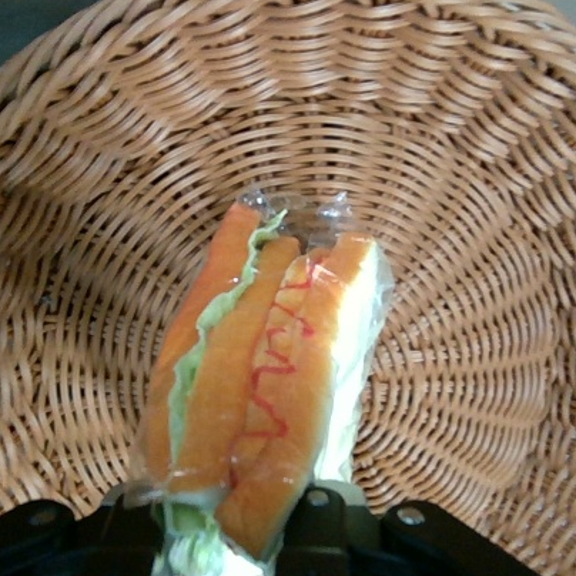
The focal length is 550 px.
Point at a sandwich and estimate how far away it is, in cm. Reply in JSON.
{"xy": [260, 369], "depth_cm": 13.5}
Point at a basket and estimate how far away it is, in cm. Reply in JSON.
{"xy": [545, 397], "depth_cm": 24.4}
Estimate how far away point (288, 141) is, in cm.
20.7
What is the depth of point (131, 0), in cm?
15.4
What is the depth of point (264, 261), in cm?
17.0
